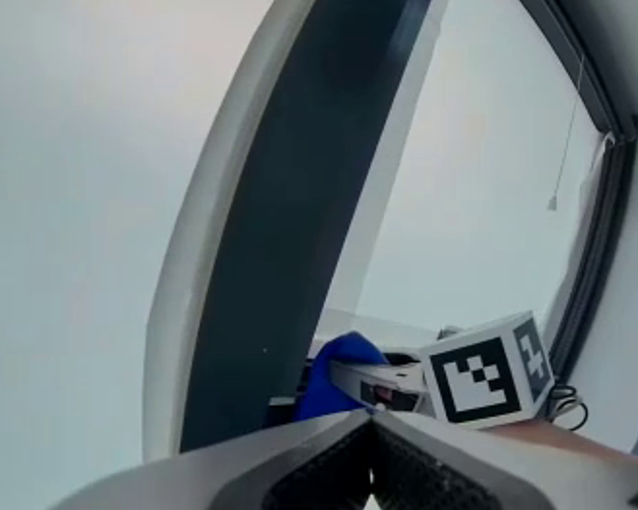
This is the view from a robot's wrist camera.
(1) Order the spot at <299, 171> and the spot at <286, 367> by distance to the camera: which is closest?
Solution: the spot at <299, 171>
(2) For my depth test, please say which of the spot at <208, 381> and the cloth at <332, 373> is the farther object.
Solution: the cloth at <332, 373>
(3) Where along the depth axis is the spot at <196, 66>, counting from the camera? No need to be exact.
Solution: ~26 cm
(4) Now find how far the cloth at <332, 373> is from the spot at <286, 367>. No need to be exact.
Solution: ~5 cm
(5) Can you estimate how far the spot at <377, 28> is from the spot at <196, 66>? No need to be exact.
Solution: ~17 cm
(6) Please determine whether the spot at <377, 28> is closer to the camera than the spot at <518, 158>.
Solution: yes
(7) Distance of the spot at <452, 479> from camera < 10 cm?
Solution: yes
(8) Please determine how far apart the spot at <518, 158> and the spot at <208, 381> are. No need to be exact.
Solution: ~62 cm
